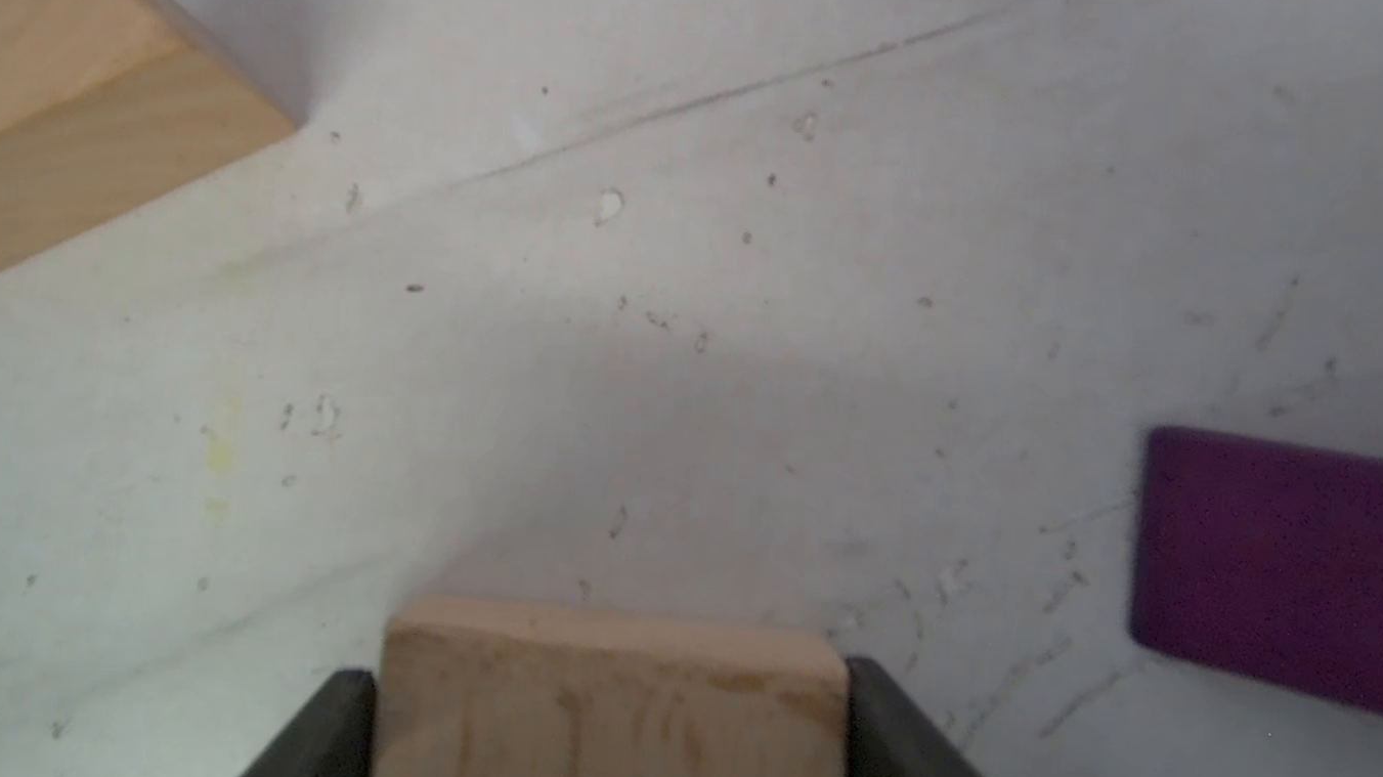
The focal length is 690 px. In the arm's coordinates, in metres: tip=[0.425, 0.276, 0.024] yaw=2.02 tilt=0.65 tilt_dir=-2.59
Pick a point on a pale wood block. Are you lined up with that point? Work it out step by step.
Pale wood block: pixel (605, 775)
Where the gripper would land if it went straight down: (601, 706)
Error right in the image: about 0.002 m
Error up in the image: about -0.003 m
Image right, in the arm's axes = (cos(yaw), sin(yaw)) = (cos(2.02), sin(2.02)) = (-0.434, 0.901)
Image up, in the arm's axes = (-sin(yaw), cos(yaw)) = (-0.901, -0.434)
Move = error right * image right + error up * image up = 0.002 * (-0.434, 0.901) + (-0.003) * (-0.901, -0.434) = (0.002, 0.003) m
New position = tip + move = (0.425, 0.276) + (0.002, 0.003) = (0.427, 0.279) m
Distance to move = sqrt(0.002^2 + 0.003^2) = 0.004 m
Lined up (within 0.02 m)? 0.004 < 0.02, so yes
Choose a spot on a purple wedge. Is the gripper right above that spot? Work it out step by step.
Purple wedge: pixel (1370, 593)
Where the gripper would land if it went straight down: (601, 706)
Error right in the image: about 0.097 m
Error up in the image: about 0.017 m
Image right, in the arm's axes = (cos(yaw), sin(yaw)) = (cos(2.02), sin(2.02)) = (-0.434, 0.901)
Image up, in the arm's axes = (-sin(yaw), cos(yaw)) = (-0.901, -0.434)
Move = error right * image right + error up * image up = 0.097 * (-0.434, 0.901) + 0.017 * (-0.901, -0.434) = (-0.057, 0.080) m
New position = tip + move = (0.425, 0.276) + (-0.057, 0.080) = (0.368, 0.356) m
Distance to move = sqrt((-0.057)^2 + 0.080^2) = 0.098 m
Lined up (within 0.02 m)? 0.098 >= 0.02, so no
